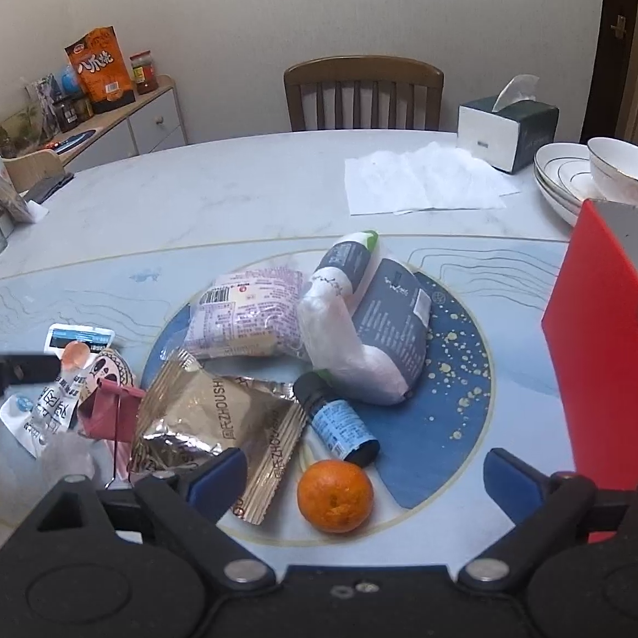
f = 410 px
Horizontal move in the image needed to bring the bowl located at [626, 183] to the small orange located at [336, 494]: left.
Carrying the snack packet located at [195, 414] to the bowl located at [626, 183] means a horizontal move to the right in the frame.
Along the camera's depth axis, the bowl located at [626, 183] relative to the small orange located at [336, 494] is farther.
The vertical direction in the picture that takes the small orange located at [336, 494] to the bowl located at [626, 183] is up.
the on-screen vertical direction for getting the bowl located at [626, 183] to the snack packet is down
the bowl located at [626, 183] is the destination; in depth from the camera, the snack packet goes farther
